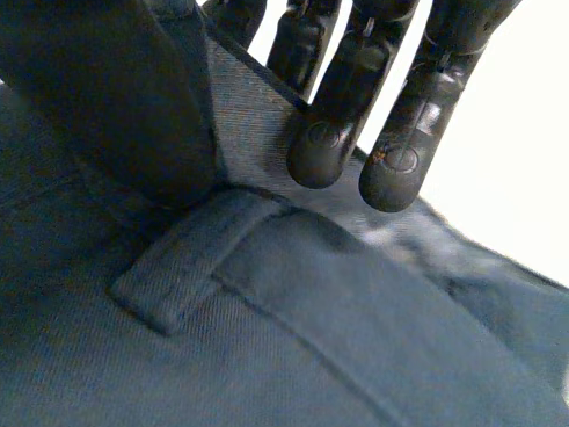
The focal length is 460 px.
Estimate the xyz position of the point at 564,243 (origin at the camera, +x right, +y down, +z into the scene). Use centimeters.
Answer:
(31.5, 3.3, 53.7)

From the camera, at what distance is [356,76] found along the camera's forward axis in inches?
4.95

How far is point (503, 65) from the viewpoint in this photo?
2.143ft

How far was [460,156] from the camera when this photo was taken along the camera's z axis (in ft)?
2.087

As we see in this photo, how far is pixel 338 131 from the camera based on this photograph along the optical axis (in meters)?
0.126

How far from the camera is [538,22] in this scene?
0.652 m

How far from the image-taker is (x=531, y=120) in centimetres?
60.6

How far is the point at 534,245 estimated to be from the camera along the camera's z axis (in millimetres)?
551

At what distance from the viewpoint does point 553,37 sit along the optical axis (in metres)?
0.632

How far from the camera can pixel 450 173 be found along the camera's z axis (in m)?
0.635
